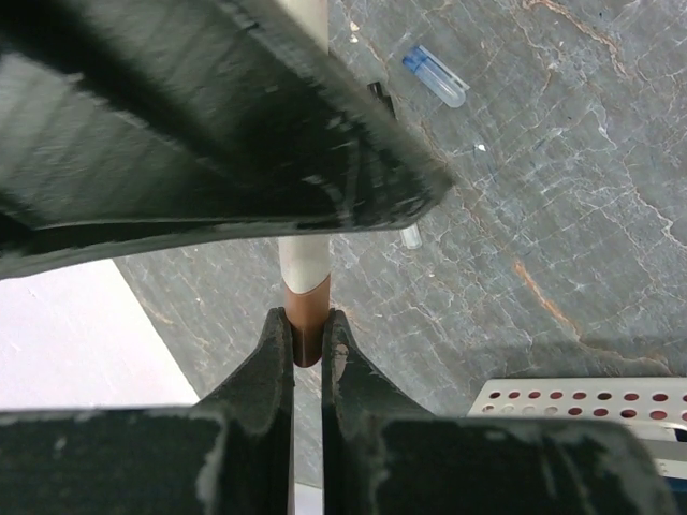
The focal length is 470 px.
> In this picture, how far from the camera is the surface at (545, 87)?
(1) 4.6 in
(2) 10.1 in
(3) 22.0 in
2
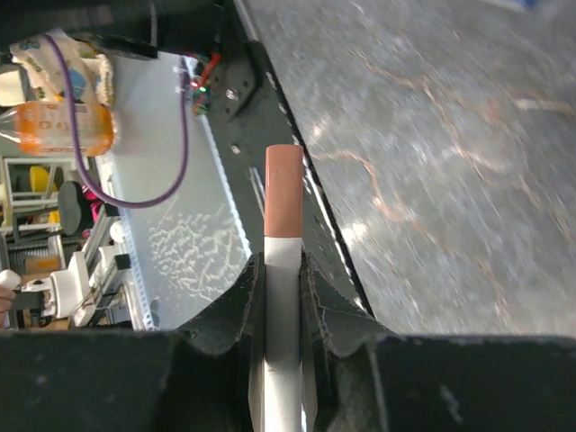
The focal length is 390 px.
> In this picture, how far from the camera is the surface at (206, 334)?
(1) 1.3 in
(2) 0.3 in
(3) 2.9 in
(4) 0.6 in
3
